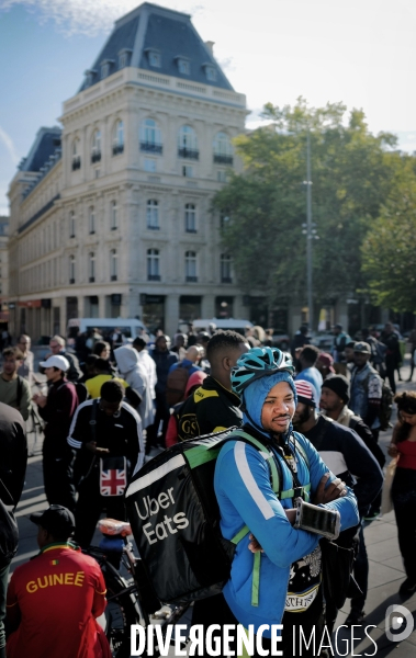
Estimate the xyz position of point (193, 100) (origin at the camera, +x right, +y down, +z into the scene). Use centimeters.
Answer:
(-98, -1573, 4212)

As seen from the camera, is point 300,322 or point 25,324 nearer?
point 300,322

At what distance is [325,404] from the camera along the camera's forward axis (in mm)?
4645

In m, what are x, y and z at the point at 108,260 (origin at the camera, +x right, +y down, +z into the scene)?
(-6.90, -4.74, 42.34)

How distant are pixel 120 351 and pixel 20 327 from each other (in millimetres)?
64017

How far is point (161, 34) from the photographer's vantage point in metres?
43.9

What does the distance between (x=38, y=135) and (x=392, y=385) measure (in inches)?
2616

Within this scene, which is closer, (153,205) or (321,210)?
(321,210)

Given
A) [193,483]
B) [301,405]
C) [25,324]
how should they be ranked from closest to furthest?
[193,483] < [301,405] < [25,324]

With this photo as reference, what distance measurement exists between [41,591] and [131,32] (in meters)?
46.5

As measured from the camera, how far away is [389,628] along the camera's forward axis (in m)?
4.26

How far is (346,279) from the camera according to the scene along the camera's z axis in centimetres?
3512

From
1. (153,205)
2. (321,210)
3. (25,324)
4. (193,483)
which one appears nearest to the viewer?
(193,483)

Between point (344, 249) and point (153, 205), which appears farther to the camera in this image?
point (153, 205)

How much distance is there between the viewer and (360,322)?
4931cm

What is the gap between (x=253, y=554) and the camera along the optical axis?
2.23 m

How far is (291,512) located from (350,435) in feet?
5.88

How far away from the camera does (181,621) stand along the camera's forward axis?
440 cm

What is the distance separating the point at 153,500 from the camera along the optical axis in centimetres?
241

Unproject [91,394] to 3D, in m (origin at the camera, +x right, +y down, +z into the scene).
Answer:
(-1.38, 0.78, 7.27)

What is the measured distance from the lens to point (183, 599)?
2.39 m

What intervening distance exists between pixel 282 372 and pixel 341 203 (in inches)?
1344

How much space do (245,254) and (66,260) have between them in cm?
1686
